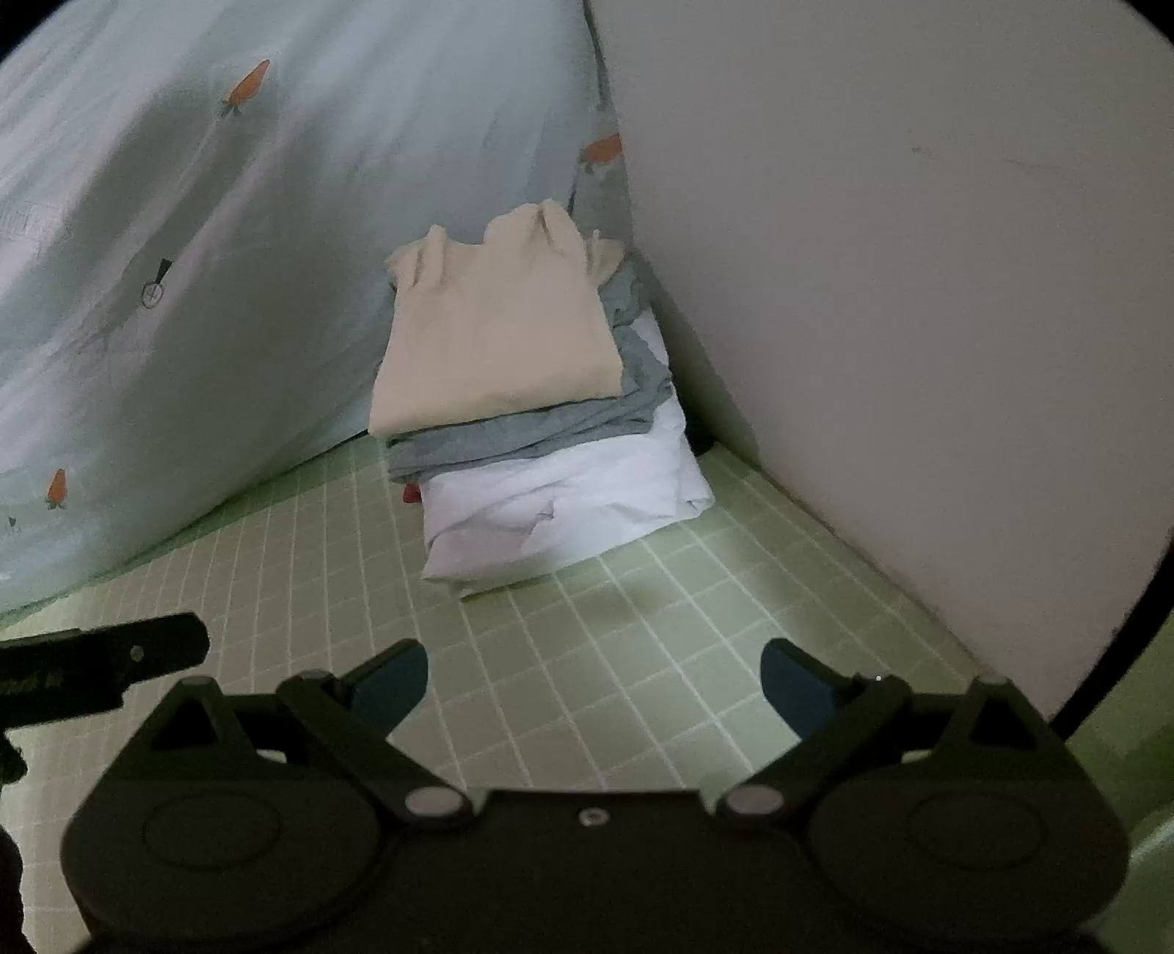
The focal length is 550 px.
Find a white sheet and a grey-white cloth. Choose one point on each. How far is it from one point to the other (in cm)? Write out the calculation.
White sheet: at (507, 521), depth ≈ 40.5 cm
Grey-white cloth: at (422, 455), depth ≈ 40.6 cm
Difference across the image ≈ 8.5 cm
Depth difference = 40.6 - 40.5 = 0.1 cm
Straight-line distance = √(difference across the image² + depth difference²) = √(8.5² + 0.1²) = 8.5 cm
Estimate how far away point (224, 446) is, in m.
0.536
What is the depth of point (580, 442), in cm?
41.0
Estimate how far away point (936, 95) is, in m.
0.160
